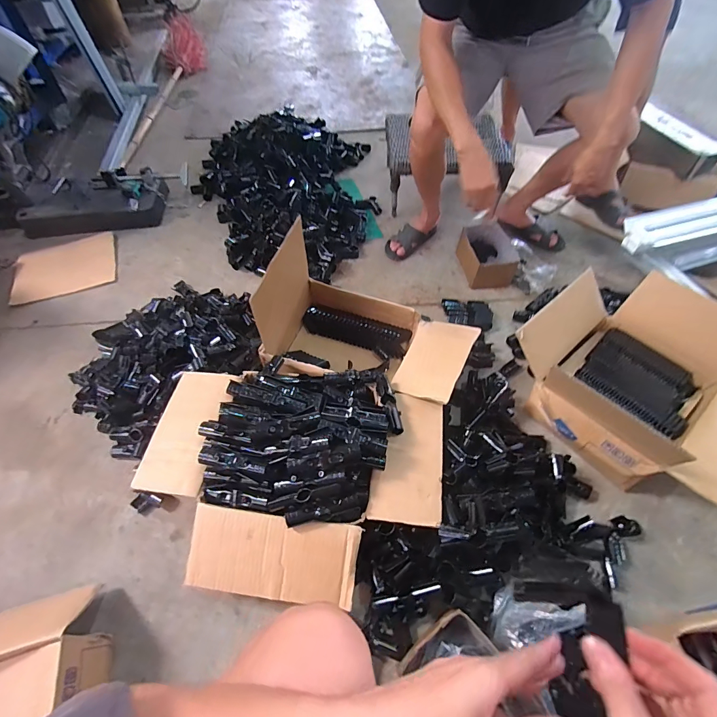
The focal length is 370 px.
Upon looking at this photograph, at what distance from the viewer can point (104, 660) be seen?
60.9 centimetres

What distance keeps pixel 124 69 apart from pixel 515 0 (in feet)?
5.833

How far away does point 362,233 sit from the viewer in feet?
4.286

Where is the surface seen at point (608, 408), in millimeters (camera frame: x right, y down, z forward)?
(489, 98, 730)

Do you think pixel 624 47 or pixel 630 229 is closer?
pixel 624 47

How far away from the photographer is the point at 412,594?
644 mm

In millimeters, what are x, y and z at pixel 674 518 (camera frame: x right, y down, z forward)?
(676, 343, 800)

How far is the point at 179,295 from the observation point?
1.104 meters

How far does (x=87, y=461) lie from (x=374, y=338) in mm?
747

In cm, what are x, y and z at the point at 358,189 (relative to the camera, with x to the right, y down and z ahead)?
(-0.1, -66.4, 146.7)

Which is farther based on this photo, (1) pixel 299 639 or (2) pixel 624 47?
(2) pixel 624 47

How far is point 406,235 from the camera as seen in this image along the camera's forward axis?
124.9 cm

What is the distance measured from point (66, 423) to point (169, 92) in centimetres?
179.6

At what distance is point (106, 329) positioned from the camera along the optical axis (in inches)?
40.58

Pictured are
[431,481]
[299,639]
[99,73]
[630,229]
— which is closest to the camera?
[299,639]

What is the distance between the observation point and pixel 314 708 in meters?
0.256

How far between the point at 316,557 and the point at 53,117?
2263 millimetres

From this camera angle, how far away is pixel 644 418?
80.2cm

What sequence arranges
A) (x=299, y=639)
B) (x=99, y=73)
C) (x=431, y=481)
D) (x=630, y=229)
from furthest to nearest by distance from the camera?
(x=99, y=73) → (x=630, y=229) → (x=431, y=481) → (x=299, y=639)

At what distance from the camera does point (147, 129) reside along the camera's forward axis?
169.6cm

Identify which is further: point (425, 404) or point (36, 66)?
point (36, 66)

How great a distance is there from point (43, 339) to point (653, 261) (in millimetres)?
1731

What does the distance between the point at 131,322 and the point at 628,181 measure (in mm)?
1735
